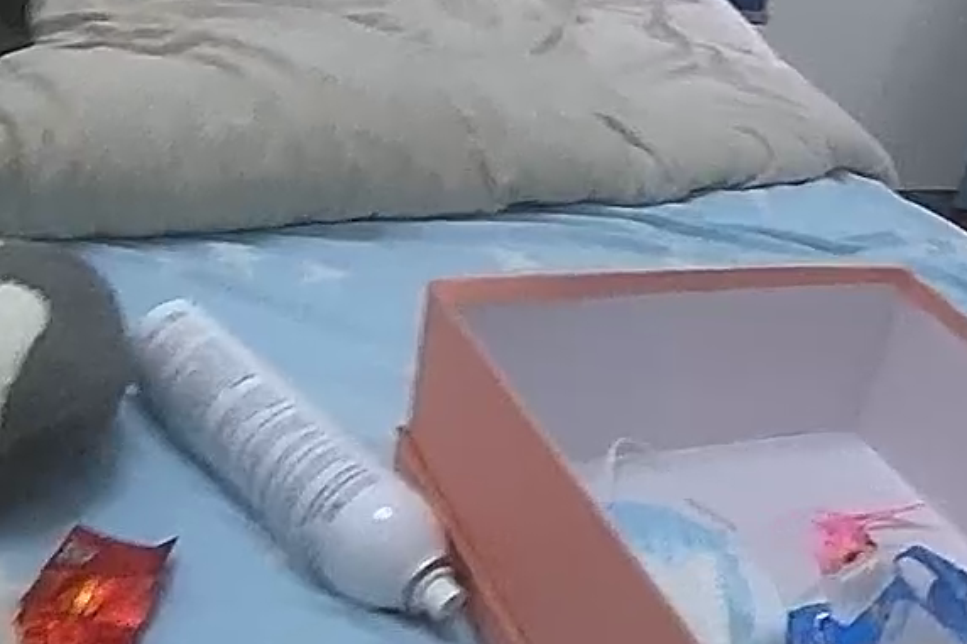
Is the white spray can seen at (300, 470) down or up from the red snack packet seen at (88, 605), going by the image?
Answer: up
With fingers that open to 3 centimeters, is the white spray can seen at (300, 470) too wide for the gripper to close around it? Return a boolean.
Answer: True
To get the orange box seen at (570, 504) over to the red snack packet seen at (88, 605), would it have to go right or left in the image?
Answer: left
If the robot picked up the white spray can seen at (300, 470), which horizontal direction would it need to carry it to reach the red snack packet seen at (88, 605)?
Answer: left
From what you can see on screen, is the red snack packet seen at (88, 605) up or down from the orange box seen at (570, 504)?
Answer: down
